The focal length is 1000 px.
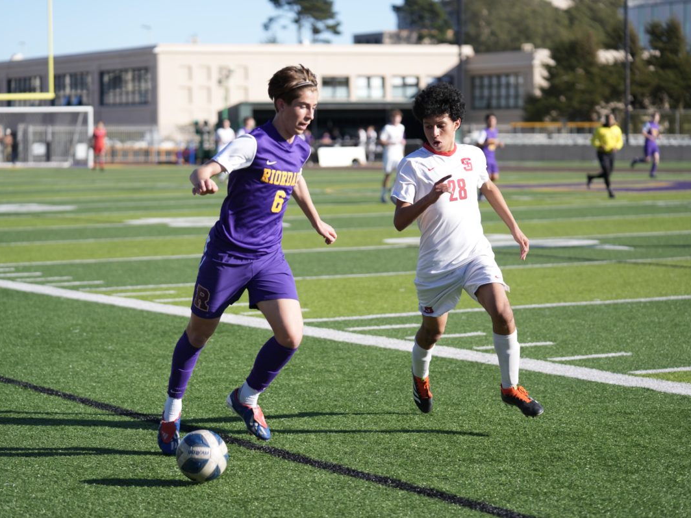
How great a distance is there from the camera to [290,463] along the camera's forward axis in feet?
15.1

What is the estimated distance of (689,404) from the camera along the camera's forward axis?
556cm

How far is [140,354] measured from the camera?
7014 millimetres

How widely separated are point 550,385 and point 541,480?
1821mm

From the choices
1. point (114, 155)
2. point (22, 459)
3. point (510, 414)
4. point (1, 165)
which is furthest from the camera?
point (114, 155)

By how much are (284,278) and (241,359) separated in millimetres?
1994

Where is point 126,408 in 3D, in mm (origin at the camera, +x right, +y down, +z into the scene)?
(-1209, 828, 5554)

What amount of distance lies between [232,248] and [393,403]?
4.87 ft

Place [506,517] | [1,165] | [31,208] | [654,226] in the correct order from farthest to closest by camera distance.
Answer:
1. [1,165]
2. [31,208]
3. [654,226]
4. [506,517]

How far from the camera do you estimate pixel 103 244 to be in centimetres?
1447

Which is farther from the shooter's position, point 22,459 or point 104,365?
point 104,365

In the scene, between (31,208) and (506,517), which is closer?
(506,517)

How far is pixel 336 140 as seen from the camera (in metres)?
64.4

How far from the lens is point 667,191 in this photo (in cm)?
2547

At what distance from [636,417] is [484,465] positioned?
1.20 meters

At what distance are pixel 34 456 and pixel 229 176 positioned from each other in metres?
1.63

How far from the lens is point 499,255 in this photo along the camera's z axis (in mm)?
12875

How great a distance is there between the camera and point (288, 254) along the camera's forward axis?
13192 mm

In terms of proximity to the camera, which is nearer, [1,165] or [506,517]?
[506,517]

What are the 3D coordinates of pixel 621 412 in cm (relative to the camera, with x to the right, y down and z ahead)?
(149, 83, 542)

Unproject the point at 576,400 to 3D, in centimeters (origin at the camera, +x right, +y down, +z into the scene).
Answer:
(131, 80, 570)

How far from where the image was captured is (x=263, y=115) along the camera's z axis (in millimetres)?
71665

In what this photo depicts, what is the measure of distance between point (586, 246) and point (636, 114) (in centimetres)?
4171
